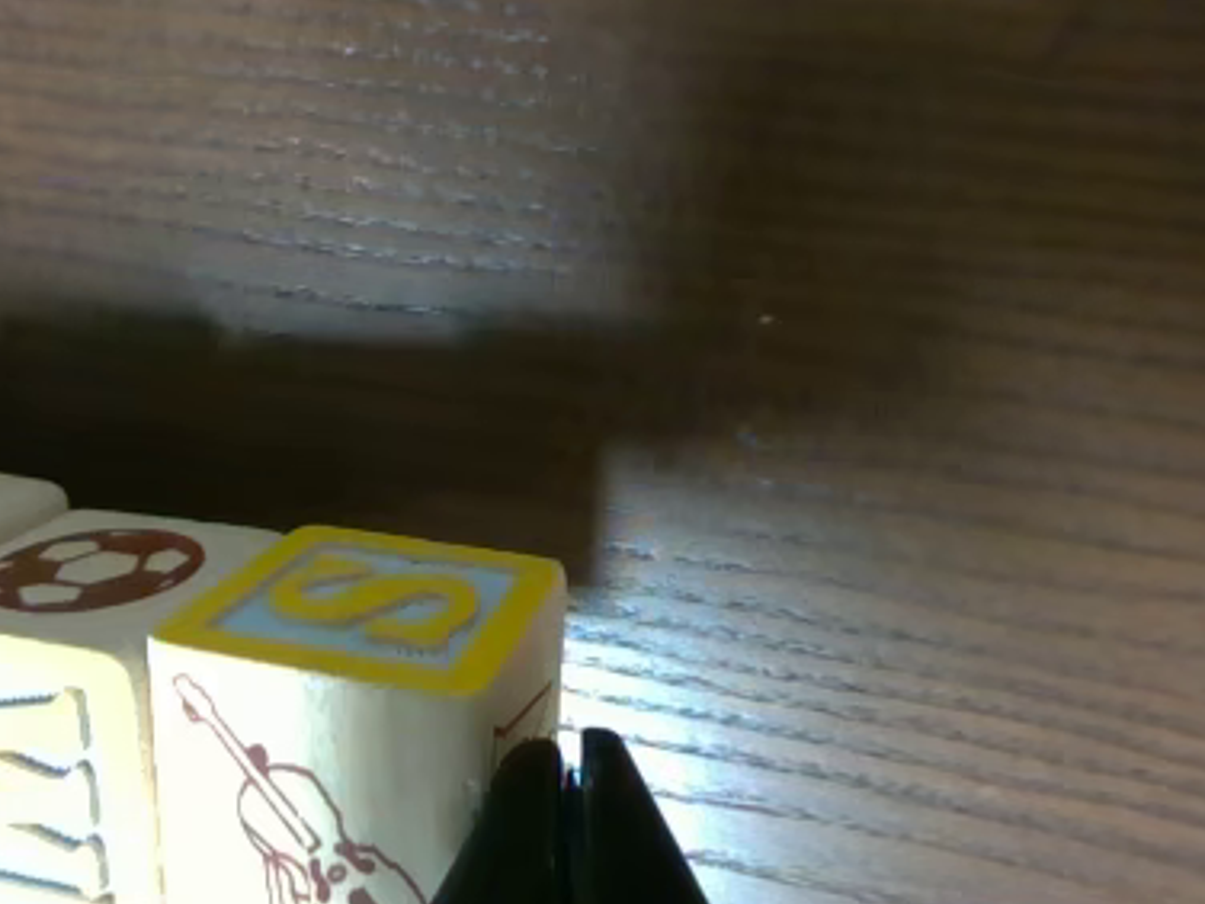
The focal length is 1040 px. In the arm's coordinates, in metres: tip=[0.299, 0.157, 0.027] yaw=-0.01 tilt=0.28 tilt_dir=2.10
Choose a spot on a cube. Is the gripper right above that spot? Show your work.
Cube: pixel (354, 671)
Going straight down, the gripper lands at: (586, 656)
Error right in the picture ≈ -0.015 m
Error up in the picture ≈ 0.018 m
Picture right, in the arm's axes = (cos(yaw), sin(yaw)) = (cos(-0.01), sin(-0.01)) = (1.000, -0.010)
Picture up, in the arm's axes = (-sin(yaw), cos(yaw)) = (0.010, 1.000)
Move = error right * picture right + error up * picture up = -0.015 * (1.000, -0.010) + 0.018 * (0.010, 1.000) = (-0.015, 0.018) m
Target = tip + move = (0.299, 0.157) + (-0.015, 0.018) = (0.284, 0.175) m
Distance to move = sqrt((-0.015)^2 + 0.018^2) = 0.023 m
Lined up (within 0.02 m)? 0.023 >= 0.02, so no
